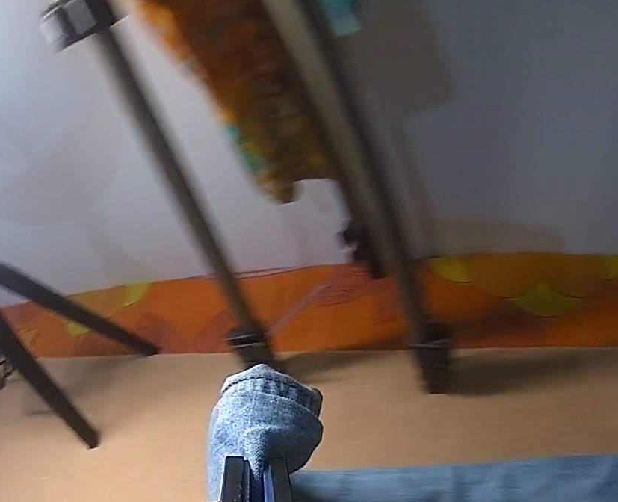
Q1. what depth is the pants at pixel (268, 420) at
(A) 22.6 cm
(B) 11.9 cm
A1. B

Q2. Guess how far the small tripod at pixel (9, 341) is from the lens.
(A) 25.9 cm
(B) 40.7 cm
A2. A

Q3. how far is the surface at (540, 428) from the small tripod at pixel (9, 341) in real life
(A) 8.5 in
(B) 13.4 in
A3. B

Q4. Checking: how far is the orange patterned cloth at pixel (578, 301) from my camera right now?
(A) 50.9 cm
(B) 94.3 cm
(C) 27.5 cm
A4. C

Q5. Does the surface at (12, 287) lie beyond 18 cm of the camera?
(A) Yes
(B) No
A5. A

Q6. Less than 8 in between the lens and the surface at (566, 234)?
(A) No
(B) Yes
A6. A

